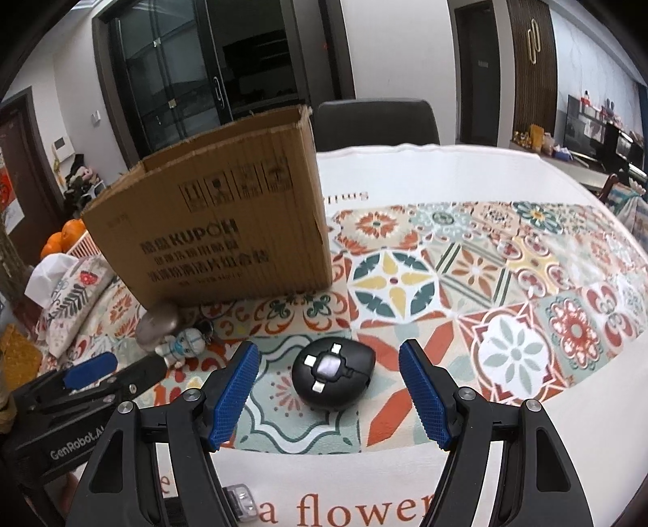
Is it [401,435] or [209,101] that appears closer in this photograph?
[401,435]

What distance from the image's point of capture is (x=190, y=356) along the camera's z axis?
0.191 meters

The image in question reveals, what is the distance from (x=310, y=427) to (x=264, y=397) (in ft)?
0.142

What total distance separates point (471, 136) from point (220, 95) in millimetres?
3096

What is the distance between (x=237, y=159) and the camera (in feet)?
0.456

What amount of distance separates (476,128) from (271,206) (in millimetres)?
3539

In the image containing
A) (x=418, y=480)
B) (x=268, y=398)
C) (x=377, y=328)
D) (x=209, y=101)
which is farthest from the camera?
(x=209, y=101)

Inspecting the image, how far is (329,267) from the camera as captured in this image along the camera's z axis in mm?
222

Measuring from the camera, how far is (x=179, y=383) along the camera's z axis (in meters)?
0.183

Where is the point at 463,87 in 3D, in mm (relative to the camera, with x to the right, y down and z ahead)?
(1826, -2575, 2225)

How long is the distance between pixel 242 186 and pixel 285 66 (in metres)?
3.468

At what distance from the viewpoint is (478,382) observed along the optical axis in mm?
151

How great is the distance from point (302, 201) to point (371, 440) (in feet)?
0.554

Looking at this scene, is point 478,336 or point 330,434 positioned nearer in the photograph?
point 330,434

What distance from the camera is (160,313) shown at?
8.31 inches

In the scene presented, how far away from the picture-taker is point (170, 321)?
0.209 meters

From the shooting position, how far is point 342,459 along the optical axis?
0.132m

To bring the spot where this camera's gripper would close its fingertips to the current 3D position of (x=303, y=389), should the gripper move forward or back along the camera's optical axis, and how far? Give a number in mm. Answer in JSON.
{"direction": "forward", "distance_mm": 22}

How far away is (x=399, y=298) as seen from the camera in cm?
21.9

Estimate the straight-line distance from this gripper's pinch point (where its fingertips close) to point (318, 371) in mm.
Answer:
35

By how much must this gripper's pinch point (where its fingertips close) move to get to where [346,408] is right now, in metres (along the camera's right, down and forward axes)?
(0.012, 0.054, 0.028)

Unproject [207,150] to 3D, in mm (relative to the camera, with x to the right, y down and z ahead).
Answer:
(-77, -82, 131)

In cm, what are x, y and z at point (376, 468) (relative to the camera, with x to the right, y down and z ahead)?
(3.1, 12.1, 12.4)

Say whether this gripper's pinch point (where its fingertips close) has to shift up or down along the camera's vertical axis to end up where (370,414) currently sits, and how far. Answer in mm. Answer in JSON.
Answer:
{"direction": "down", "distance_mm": 56}

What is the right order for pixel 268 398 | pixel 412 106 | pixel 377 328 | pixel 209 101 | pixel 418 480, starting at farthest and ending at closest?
pixel 209 101 → pixel 412 106 → pixel 377 328 → pixel 268 398 → pixel 418 480

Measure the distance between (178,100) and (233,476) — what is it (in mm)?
1772

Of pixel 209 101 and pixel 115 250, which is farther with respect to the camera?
pixel 209 101
